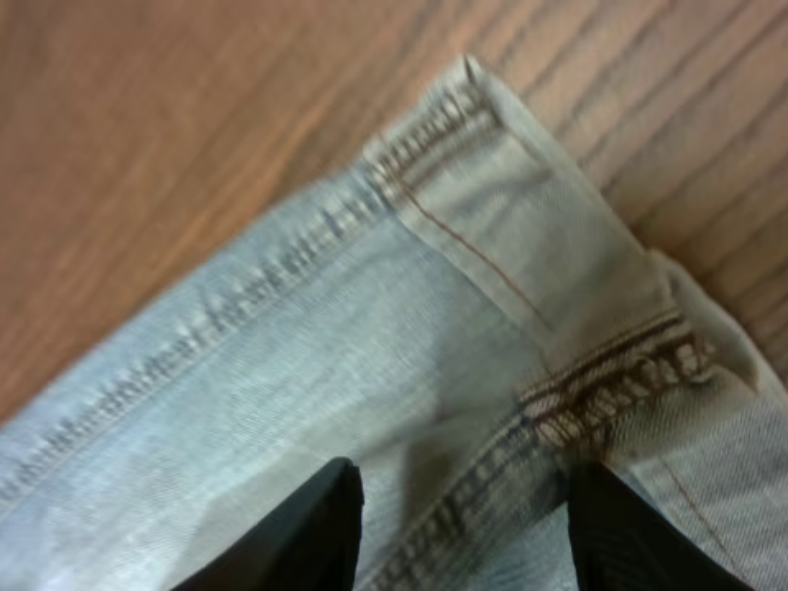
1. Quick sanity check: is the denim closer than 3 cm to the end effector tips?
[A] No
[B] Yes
A
